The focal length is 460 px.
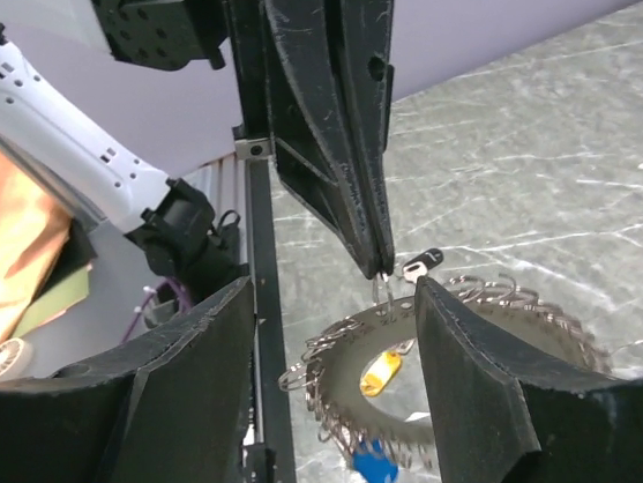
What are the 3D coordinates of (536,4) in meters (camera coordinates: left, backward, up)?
(-0.345, -0.694, 0.381)

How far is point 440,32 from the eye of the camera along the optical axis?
2.312 feet

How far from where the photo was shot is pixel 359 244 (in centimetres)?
17.7

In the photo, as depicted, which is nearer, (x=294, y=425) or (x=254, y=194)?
(x=294, y=425)

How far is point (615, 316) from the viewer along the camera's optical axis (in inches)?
14.87

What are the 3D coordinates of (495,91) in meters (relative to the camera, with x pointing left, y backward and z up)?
(-0.259, -0.653, 0.222)

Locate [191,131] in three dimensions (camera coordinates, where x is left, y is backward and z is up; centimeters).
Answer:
(21.8, -77.1, 18.6)

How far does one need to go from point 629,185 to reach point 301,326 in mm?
382

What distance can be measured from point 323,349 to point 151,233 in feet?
1.121

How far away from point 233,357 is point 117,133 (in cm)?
73.6

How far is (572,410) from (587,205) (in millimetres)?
494

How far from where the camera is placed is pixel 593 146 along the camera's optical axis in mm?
511

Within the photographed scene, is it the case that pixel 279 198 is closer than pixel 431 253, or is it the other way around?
pixel 431 253

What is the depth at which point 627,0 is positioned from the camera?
0.709 meters

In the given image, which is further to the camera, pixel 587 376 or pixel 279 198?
pixel 279 198

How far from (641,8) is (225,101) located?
667 mm

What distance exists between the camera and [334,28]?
17.1 centimetres

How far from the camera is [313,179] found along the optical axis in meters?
0.215

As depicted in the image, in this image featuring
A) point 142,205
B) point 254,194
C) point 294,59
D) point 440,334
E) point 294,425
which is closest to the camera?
point 440,334

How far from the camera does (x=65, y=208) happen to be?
79.7 centimetres

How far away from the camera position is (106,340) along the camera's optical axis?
60.5cm

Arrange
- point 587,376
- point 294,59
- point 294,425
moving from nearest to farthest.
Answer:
point 587,376 → point 294,59 → point 294,425

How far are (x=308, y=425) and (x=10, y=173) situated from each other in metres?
0.749
